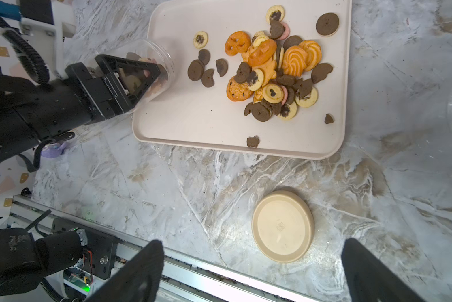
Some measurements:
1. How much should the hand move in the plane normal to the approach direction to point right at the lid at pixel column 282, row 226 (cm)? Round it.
Right 4 cm, then down 12 cm.
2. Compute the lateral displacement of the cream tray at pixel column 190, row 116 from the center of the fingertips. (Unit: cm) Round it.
Left 12 cm.
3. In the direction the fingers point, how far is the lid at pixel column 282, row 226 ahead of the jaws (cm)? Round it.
About 12 cm.
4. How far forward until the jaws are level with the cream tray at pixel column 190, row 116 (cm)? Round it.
About 26 cm.
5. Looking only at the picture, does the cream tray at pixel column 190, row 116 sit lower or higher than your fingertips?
Higher.
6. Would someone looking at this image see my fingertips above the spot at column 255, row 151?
No.
